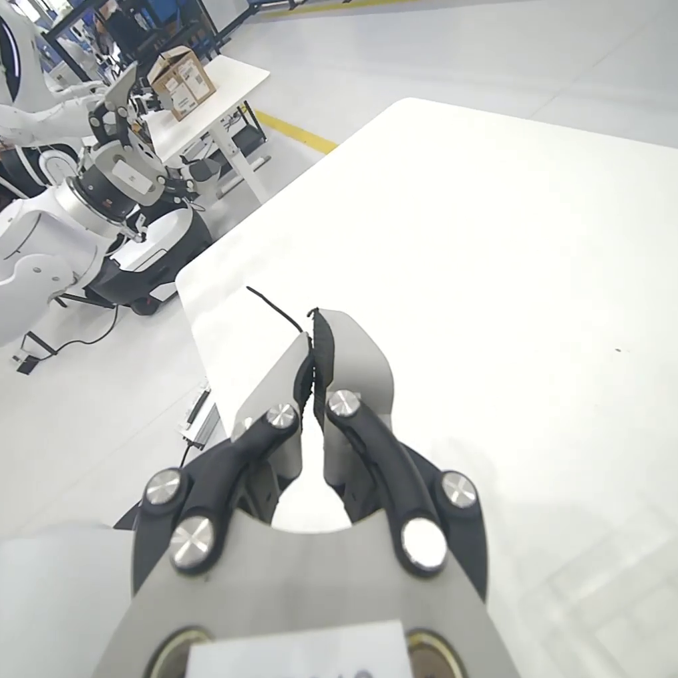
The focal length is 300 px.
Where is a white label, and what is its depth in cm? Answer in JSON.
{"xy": [359, 664], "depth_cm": 4.4}
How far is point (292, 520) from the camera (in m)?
0.291
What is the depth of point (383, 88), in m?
1.821
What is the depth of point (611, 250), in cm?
29.4
